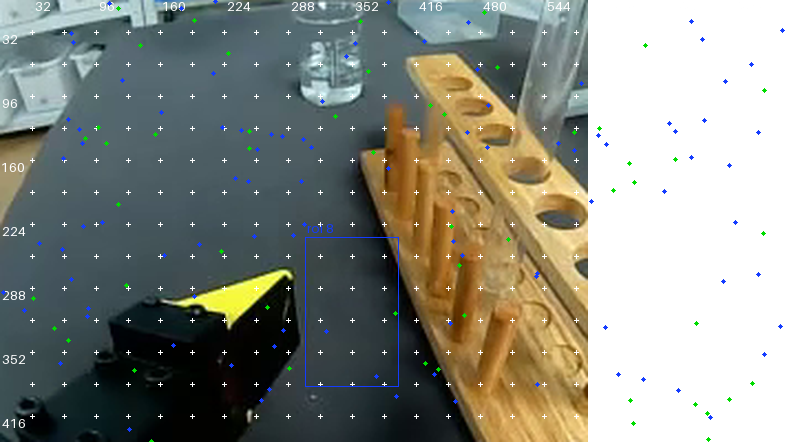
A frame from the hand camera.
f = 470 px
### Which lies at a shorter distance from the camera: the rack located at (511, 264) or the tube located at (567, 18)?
the tube

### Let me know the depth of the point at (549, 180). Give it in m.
about 0.174 m

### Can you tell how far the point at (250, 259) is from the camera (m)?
about 0.287 m

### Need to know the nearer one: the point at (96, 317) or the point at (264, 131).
the point at (96, 317)

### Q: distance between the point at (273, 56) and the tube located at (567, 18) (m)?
about 0.425 m

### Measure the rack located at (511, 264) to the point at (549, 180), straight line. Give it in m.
about 0.059 m

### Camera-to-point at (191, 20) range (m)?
about 0.671 m

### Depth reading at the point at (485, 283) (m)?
about 0.216 m

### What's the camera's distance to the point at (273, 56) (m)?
about 0.529 m

